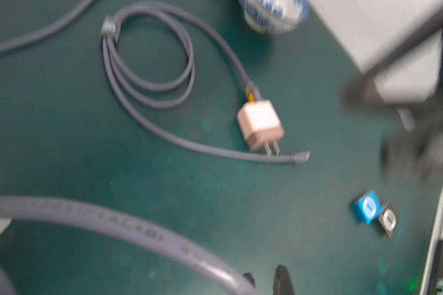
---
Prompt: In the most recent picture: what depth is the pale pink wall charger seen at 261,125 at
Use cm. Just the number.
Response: 29.3

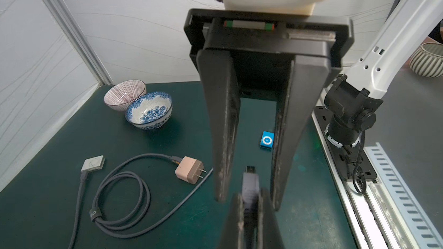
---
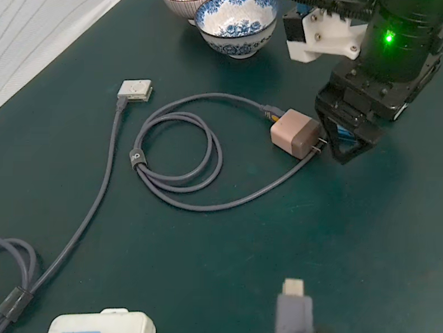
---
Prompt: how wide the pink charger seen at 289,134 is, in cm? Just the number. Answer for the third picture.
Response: 5.0

